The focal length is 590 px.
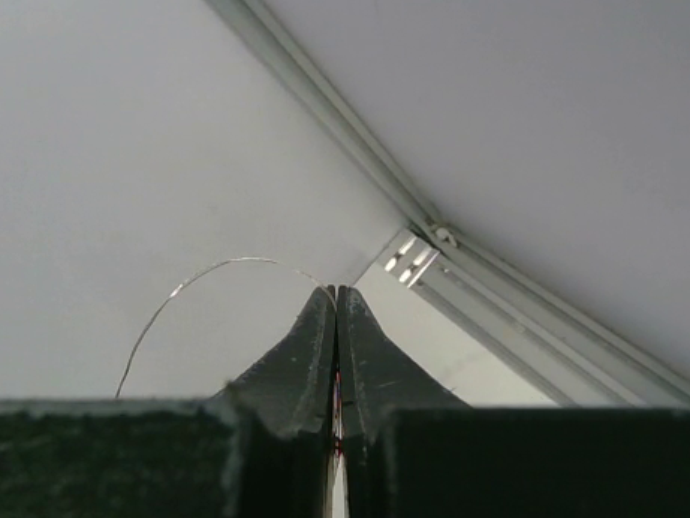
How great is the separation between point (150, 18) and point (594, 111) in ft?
1.245

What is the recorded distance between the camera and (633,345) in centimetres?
54.7

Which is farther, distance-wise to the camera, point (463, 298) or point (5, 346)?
point (463, 298)

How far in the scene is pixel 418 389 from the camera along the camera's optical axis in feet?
0.279

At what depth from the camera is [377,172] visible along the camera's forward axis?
66.9 centimetres

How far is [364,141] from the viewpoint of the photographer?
63.5cm

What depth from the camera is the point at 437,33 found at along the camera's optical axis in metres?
0.306

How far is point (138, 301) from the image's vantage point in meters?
0.596

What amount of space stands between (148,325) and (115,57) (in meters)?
0.273

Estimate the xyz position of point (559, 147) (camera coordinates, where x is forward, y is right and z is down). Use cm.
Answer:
(31.4, 11.6, -6.0)

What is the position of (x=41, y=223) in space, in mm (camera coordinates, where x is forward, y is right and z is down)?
(509, -267, -31)

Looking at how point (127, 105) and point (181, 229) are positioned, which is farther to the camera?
point (181, 229)

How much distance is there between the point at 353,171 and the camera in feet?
2.198

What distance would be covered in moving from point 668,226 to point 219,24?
0.401 m

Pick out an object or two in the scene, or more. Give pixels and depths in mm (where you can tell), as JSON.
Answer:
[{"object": "metal frame post", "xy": [433, 247], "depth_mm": 728}, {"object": "thin wire", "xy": [198, 276]}]

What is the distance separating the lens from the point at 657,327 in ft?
1.486

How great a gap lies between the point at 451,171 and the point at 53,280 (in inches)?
14.85

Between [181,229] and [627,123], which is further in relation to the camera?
[181,229]
